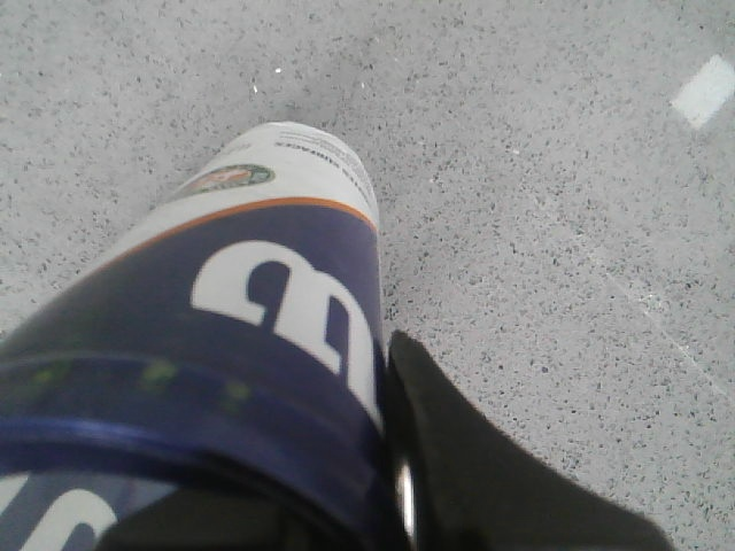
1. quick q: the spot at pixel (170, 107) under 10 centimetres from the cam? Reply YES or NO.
NO
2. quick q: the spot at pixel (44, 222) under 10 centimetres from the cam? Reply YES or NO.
NO
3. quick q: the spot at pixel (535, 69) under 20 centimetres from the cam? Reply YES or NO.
NO
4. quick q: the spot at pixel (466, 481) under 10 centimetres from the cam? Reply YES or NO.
YES
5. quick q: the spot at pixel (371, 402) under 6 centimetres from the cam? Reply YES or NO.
NO
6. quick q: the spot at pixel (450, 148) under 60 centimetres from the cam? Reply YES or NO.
YES
